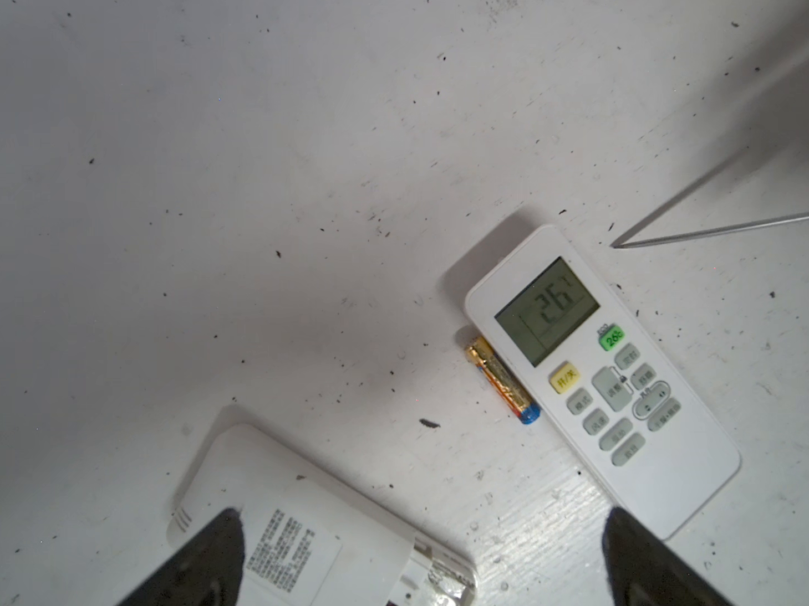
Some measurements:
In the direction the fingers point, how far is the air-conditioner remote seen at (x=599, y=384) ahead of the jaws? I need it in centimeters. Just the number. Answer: 6.5
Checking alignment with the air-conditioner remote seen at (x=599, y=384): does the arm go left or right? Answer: right
